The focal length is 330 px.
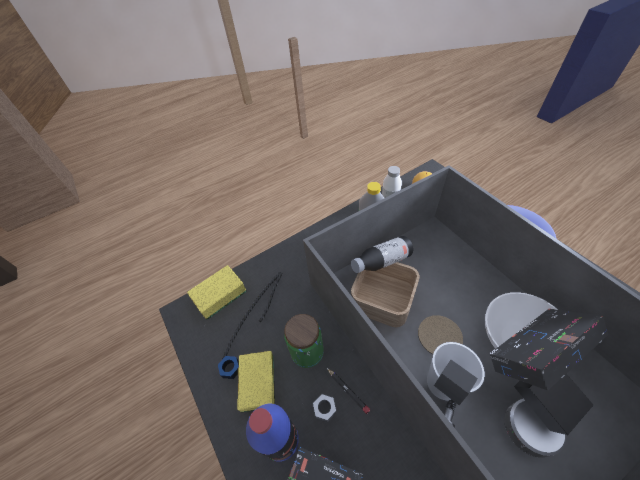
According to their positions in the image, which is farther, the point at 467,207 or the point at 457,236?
the point at 457,236

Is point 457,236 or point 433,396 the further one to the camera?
point 457,236

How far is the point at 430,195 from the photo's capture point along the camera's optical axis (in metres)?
0.806

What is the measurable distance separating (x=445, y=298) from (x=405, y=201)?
23.9 cm

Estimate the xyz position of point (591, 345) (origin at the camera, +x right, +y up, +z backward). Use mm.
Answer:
(446, -173, -537)

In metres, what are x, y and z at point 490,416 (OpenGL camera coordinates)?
(0.307, -0.318, -0.588)

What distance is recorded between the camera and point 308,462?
40.6 cm

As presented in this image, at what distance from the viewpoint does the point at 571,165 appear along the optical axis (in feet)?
7.257

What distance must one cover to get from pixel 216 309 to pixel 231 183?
1.725 m

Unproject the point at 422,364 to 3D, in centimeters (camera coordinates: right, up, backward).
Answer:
(20.5, -24.9, -65.2)

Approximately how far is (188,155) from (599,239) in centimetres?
278.6

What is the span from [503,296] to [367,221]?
320mm

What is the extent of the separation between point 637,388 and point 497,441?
0.950 ft

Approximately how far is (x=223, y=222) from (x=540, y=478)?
1911mm

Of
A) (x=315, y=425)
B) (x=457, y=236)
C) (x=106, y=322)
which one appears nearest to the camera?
(x=315, y=425)

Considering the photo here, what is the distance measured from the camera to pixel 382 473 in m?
0.549

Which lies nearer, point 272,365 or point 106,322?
point 272,365

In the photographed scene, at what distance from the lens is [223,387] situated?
0.653 m

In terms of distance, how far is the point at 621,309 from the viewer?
0.565 m

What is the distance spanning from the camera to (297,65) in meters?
2.187

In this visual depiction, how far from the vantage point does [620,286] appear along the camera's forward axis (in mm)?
549

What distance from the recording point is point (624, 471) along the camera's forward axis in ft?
1.729

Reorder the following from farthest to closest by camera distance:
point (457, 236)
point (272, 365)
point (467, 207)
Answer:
point (457, 236), point (467, 207), point (272, 365)
